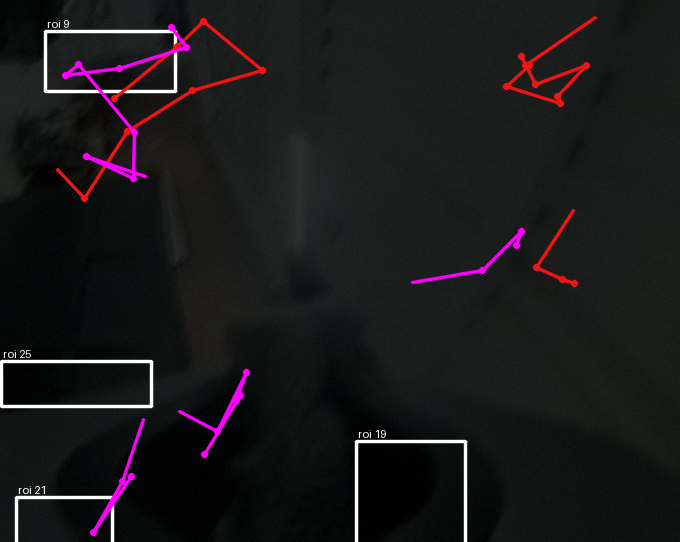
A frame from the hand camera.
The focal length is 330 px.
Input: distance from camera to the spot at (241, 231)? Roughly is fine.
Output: approx. 12ft
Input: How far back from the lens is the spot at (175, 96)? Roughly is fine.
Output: approx. 16ft
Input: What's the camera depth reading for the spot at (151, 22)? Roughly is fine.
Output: approx. 11ft
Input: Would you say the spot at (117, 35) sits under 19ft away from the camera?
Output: yes
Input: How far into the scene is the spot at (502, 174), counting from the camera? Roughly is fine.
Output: approx. 4ft
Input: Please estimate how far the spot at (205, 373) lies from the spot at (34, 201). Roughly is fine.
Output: approx. 2ft
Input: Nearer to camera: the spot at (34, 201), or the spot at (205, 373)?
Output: the spot at (205, 373)
